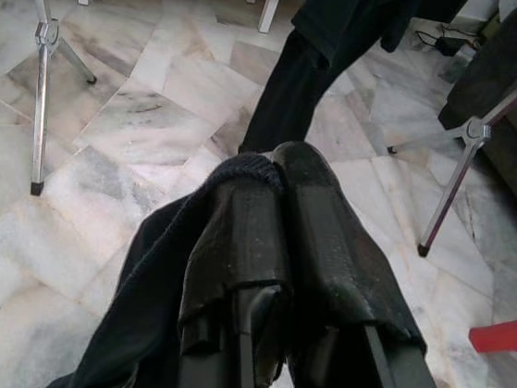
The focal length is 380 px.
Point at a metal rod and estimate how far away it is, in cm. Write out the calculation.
Pixel: (43, 51)
Edge pixels: (36, 195), (45, 44)
Size in pixels = sqrt((45 - 36)^2 + (195 - 44)^2) = 151 px
Actual size: about 33.9 cm
Distance from the camera = focal length * actual size / size in pixels = 380 * 33.9 / 151 = 85.3 cm
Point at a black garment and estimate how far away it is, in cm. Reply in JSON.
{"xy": [301, 71], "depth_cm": 77.2}
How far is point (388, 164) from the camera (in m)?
1.257
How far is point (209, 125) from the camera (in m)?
1.165
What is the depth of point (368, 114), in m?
1.396
